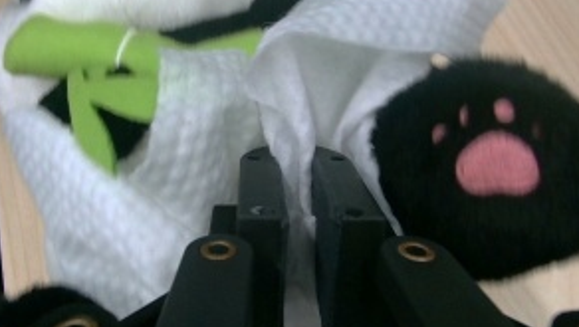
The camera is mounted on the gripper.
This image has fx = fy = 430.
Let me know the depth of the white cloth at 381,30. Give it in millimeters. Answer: 104 millimeters.
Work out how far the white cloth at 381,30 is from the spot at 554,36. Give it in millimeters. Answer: 192 millimeters.
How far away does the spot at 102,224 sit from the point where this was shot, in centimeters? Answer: 9.5 centimeters.
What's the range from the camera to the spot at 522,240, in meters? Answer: 0.099 meters.
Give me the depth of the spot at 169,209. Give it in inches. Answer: 3.8 inches.
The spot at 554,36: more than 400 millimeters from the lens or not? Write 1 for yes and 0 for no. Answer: 0
